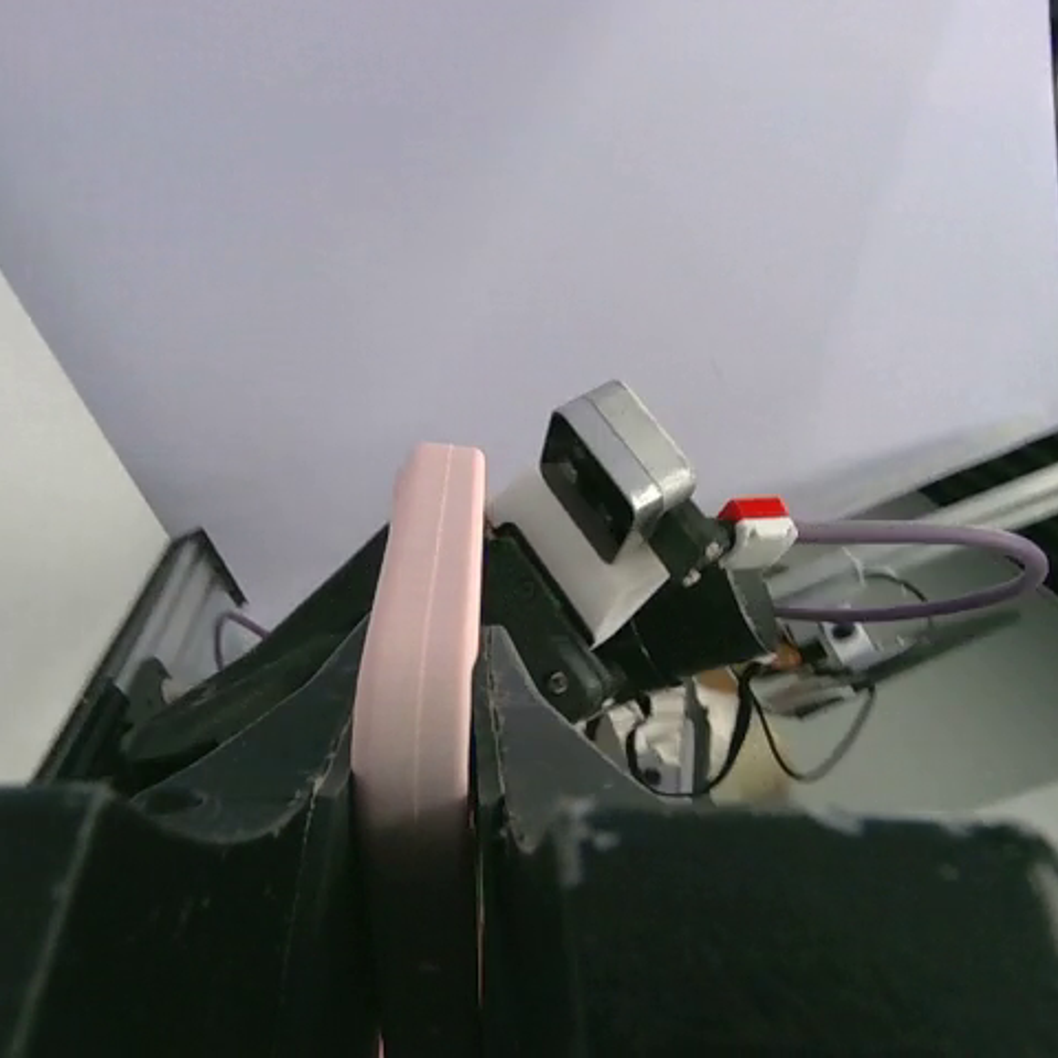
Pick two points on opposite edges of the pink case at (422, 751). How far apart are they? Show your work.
True size: about 1.2 cm
Opposite edges: (351, 750), (470, 752)
Size in the image = sqrt((470 - 351)^2 + (752 - 750)^2) = 119 px
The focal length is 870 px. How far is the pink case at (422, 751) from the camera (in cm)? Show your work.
Distance from the camera = focal length * true size / size in the image = 870 * 1.2 / 119 = 8.8 cm
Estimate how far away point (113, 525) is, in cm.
70.7
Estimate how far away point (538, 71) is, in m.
0.72
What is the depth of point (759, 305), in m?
0.86
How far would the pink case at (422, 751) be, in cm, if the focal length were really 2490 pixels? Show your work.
Distance from the camera = focal length * true size / size in the image = 2490 * 1.2 / 119 = 25.1 cm
